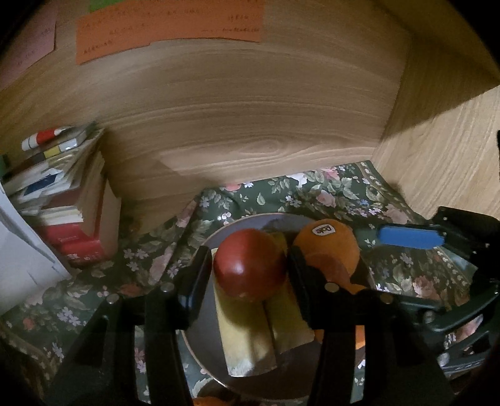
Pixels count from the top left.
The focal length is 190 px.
how wide the dark red tomato at (249, 261) is in metres? No need to be exact. 0.04 m.
Measure how far the cloth at (351, 193) and the small orange at (327, 236) are from each other. Give it in metres. No need to be exact. 0.20 m.
Of the dark red tomato at (249, 261) and the small orange at (327, 236), which one is farther from the camera? The small orange.
What's the range from the camera to the cloth at (351, 193) in metres? No need to be exact. 0.31 m.
